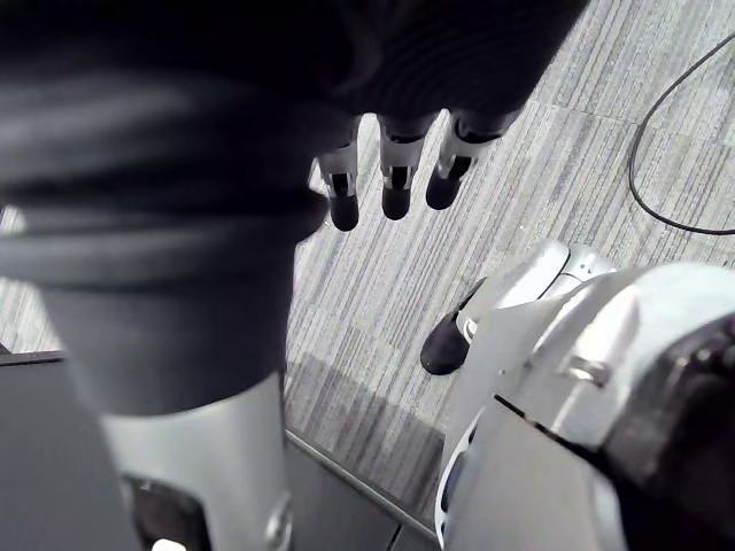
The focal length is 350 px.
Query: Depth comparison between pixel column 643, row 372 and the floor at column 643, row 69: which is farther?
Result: The floor at column 643, row 69.
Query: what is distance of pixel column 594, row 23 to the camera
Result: 526 millimetres.
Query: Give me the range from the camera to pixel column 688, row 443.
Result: 46 millimetres.
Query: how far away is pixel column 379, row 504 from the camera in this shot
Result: 366 millimetres.
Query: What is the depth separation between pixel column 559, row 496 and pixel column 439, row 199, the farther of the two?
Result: 125 millimetres.
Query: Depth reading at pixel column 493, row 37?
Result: 66 millimetres.
